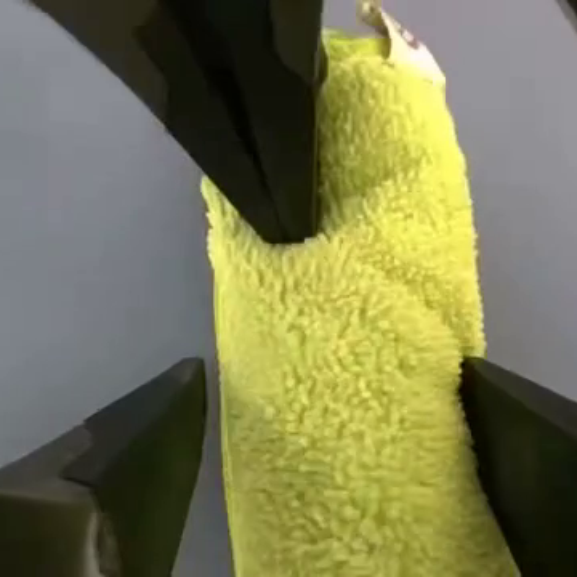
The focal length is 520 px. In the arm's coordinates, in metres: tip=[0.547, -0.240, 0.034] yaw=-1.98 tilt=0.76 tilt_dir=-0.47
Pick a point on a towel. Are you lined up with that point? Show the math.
Towel: pixel (345, 369)
Going straight down, the gripper lands at: (331, 383)
Gap right in the image: about 0.001 m
Gap up in the image: about 0.000 m
Image right, in the arm's axes = (cos(yaw), sin(yaw)) = (cos(-1.98), sin(-1.98)) = (-0.398, -0.917)
Image up, in the arm's axes = (-sin(yaw), cos(yaw)) = (0.917, -0.398)
Move = gap right * image right + gap up * image up = 0.001 * (-0.398, -0.917) + 0.000 * (0.917, -0.398) = (0.000, -0.001) m
Goal = tip + move = (0.547, -0.240) + (0.000, -0.001) = (0.547, -0.241) m
Length of the move = sqrt(0.000^2 + (-0.001)^2) = 0.001 m
Lined up (within 0.02 m)? 0.001 < 0.02, so yes
